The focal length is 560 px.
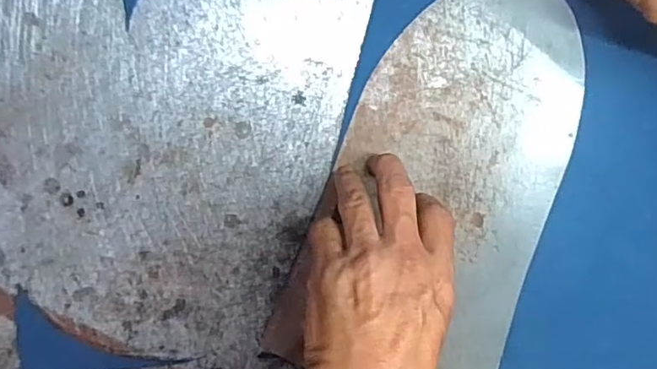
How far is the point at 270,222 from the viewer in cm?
36.4

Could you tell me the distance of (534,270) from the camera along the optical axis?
37.2 centimetres

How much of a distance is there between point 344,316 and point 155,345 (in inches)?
6.19

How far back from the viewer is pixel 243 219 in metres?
0.362

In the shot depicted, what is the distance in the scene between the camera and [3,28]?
1.108ft

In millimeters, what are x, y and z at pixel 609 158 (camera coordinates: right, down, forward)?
(189, -18, 366)

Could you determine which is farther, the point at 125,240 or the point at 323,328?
the point at 125,240

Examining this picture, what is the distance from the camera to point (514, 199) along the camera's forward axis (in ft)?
1.198

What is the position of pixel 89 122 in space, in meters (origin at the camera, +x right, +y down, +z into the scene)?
(-0.142, -0.037, 0.348)

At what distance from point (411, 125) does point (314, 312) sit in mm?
138

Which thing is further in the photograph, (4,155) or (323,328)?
(4,155)

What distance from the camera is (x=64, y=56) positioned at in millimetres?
342

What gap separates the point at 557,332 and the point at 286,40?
0.268m

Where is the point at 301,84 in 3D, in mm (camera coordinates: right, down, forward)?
(-17, -62, 353)

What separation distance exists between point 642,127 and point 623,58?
0.158 ft

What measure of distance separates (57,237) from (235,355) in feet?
0.428

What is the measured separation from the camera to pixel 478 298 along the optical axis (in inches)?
14.78

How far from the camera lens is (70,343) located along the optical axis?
0.364 m

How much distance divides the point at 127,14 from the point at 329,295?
0.205 metres

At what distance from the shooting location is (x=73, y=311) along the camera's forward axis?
0.362 m

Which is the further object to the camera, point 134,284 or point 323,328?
point 134,284
